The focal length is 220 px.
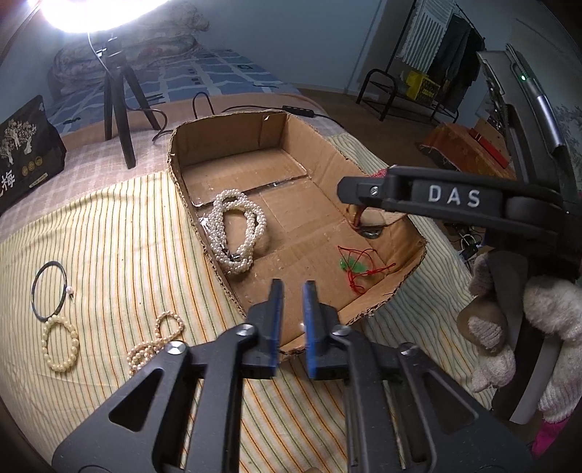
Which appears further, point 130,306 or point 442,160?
point 442,160

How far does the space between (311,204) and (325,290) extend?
0.110 metres

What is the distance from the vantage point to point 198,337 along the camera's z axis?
154mm

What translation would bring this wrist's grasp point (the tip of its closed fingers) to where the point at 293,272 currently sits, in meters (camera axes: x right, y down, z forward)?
(0.002, 0.004, 0.071)

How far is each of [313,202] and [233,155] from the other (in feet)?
0.424

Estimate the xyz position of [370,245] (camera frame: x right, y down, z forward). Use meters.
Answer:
(0.088, 0.017, 0.241)

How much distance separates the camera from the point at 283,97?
0.500 meters

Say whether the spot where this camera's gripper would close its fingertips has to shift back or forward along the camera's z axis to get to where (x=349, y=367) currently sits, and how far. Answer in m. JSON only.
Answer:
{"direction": "back", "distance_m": 0.074}

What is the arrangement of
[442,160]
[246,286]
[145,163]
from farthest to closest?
[442,160]
[145,163]
[246,286]

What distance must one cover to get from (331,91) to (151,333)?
212.7 cm

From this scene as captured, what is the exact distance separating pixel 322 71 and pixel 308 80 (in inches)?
5.90

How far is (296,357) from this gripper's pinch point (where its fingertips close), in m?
0.076

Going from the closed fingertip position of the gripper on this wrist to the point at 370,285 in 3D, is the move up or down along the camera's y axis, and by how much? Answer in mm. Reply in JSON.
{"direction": "down", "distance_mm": 20}

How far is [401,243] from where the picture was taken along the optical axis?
206mm

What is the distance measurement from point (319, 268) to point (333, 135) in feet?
0.945

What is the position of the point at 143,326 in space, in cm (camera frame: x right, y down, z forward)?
(-12.3, 8.1, 14.4)

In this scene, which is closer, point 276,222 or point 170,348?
point 170,348

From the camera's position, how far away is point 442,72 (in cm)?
134.7

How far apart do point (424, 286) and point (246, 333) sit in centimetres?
24.1

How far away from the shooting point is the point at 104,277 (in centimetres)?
15.6

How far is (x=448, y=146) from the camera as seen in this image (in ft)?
3.827

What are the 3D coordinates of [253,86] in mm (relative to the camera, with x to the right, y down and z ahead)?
(-113, -431, 566)

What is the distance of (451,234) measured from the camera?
2.774 feet

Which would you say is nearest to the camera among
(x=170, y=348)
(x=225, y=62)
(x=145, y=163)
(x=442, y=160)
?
(x=170, y=348)

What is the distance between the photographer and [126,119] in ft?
0.746

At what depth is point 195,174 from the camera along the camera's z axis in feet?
0.826

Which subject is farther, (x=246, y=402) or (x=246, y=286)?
(x=246, y=286)
